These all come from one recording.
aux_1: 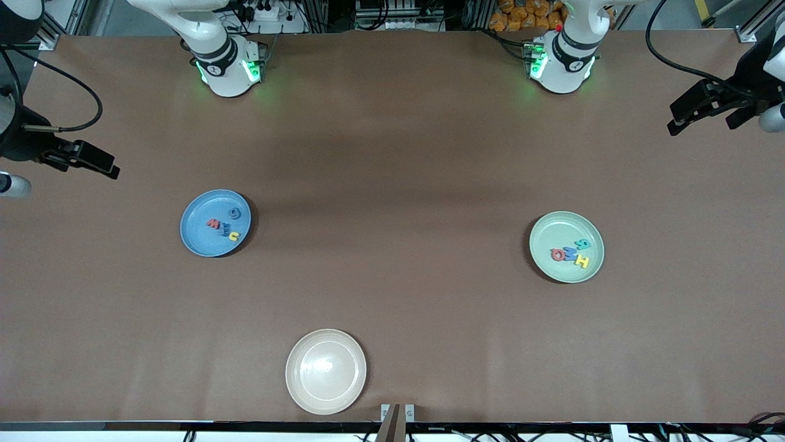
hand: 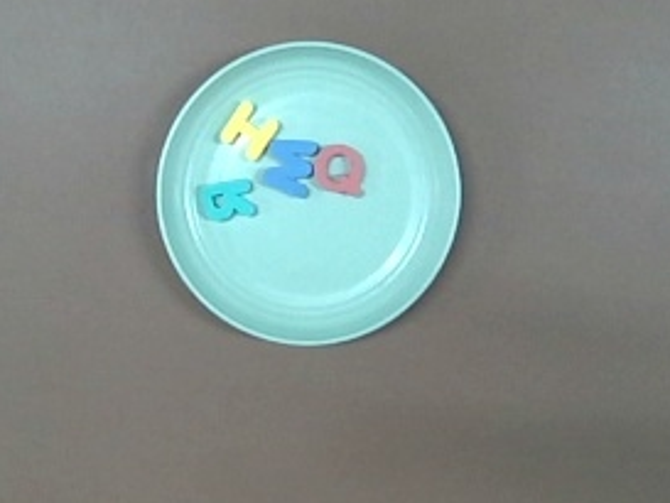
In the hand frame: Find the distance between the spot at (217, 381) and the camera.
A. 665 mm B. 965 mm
A

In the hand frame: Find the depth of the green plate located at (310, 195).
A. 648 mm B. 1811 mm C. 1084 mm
A

